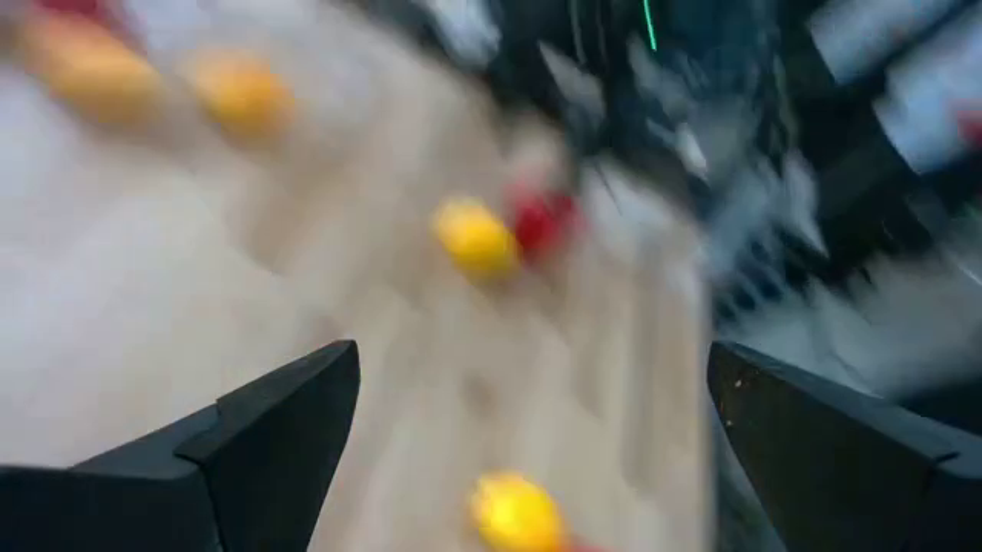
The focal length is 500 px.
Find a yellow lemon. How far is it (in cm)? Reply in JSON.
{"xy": [476, 236], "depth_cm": 46.6}
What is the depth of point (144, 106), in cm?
38.8
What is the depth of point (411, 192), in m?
0.513
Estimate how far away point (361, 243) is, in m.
0.454
